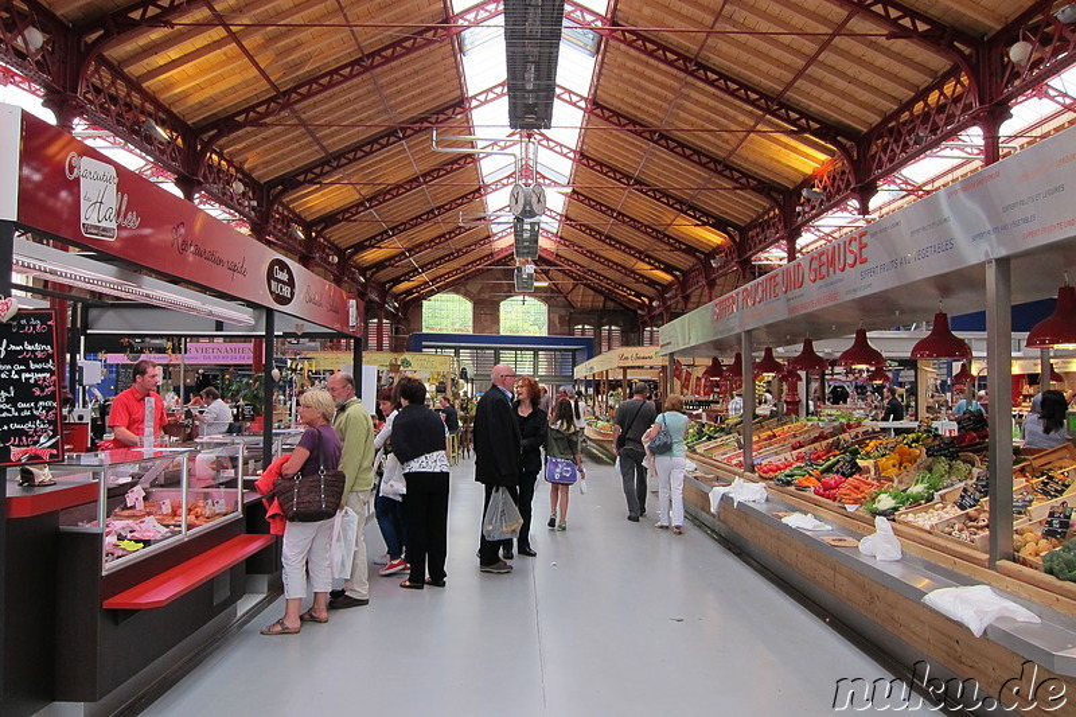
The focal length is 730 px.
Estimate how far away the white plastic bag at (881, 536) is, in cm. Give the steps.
Endpoints: (880, 516), (880, 561)
True size ≈ 25.3 cm
Size in the image = 561 − 516 = 45 px
Depth = focal length × true size / size in the image = 730 × 25.3 / 45 = 410.4 cm
